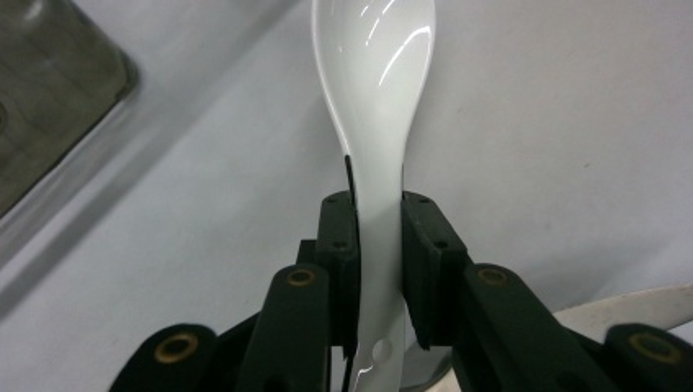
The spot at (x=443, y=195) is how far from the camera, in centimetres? 13.6
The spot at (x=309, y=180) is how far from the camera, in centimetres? 13.3
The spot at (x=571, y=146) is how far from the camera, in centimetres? 14.1
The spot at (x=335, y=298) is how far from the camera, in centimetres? 7.1
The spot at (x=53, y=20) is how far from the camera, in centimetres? 9.2
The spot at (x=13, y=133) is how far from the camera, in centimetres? 10.4
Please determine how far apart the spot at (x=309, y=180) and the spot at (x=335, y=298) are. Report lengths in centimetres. 6.9
